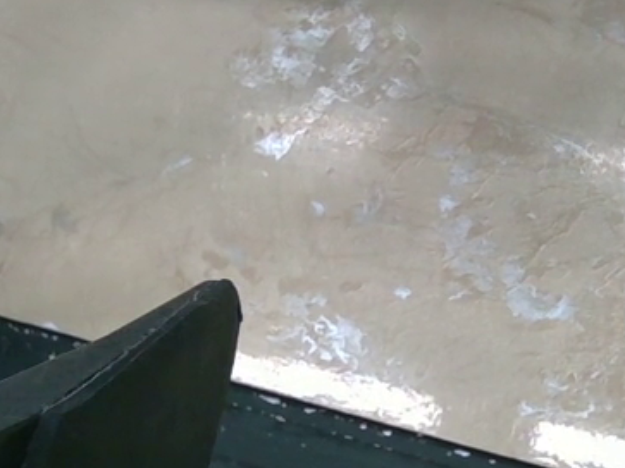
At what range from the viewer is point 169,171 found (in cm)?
48.4

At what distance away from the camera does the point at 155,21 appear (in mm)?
497

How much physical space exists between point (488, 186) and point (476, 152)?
0.020m

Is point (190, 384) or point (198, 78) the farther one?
point (198, 78)

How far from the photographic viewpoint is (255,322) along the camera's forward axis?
1.475 feet

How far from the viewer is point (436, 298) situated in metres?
0.400

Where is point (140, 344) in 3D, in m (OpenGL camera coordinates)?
(-0.024, -0.016, -0.111)

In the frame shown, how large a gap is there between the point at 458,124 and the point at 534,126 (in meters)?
0.042

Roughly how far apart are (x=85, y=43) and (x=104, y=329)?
188mm

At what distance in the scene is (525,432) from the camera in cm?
37.5

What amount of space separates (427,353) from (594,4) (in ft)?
0.675

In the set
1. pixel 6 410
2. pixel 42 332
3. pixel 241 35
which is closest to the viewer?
pixel 6 410

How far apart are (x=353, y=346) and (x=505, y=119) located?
0.150m

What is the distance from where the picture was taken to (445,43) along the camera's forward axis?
40.6 cm

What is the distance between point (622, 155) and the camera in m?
0.359

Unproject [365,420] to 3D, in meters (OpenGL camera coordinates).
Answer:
(0.031, -0.102, -0.414)

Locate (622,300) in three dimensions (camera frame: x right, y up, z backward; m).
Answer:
(0.155, -0.034, -0.356)

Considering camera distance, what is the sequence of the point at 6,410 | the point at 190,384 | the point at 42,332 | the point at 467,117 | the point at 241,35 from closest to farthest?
the point at 6,410 < the point at 190,384 < the point at 467,117 < the point at 241,35 < the point at 42,332

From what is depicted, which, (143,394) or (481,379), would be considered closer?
(143,394)

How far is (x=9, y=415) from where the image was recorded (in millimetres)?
88

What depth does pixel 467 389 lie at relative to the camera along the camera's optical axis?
0.390 m

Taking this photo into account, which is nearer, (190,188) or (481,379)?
(481,379)

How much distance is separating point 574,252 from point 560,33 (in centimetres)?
11.6
